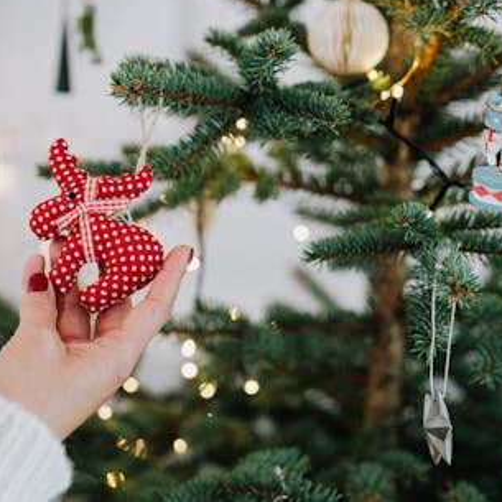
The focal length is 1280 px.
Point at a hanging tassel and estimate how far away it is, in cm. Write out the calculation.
Position in the image: (63, 63)
Edges: (63, 91), (65, 20)
Size in pixels = sqrt((65 - 63)^2 + (91 - 20)^2) = 71 px
Real size ≈ 6.6 cm
Depth = focal length * real size / size in pixels = 1280 * 6.6 / 71 = 119.0 cm
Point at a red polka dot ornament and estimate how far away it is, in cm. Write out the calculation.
Position in the image: (96, 232)
Edges: (61, 139), (120, 300)
Size in pixels = sqrt((120 - 61)^2 + (300 - 139)^2) = 171 px
Real size ≈ 12.8 cm
Depth = focal length * real size / size in pixels = 1280 * 12.8 / 171 = 95.8 cm
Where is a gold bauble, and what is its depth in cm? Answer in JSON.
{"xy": [348, 33], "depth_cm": 98.7}
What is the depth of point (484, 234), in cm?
98.1
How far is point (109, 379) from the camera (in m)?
0.889
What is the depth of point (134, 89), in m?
0.901
